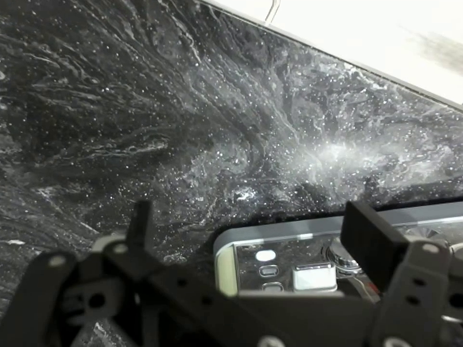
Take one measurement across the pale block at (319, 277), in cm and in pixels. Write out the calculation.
Real span ~ 3.3 cm
Endpoints: (292, 279), (336, 276)
Span in pixels = sqrt((336 - 292)**2 + (279 - 276)**2) = 44 px
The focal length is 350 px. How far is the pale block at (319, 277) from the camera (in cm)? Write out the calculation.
Distance from the camera = focal length * real span / span in pixels = 350 * 3.3 / 44 = 26.2 cm
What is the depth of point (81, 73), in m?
0.271
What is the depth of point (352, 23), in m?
0.244
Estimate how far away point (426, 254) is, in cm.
11.1
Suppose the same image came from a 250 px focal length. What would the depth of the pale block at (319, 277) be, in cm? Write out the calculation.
Distance from the camera = focal length * real span / span in pixels = 250 * 3.3 / 44 = 18.8 cm
